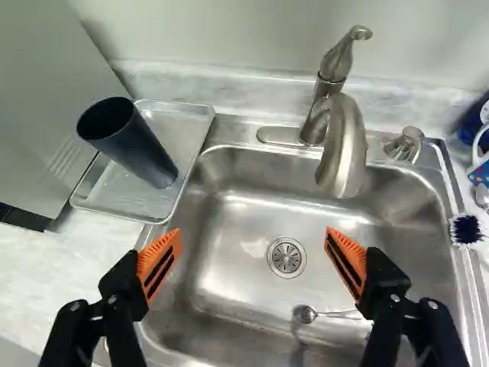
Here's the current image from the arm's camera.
[request] Determine the physical width of the dark cup near [112, 125].
1: 3.2 in
2: 1.9 in
[reply] 1: 3.2 in
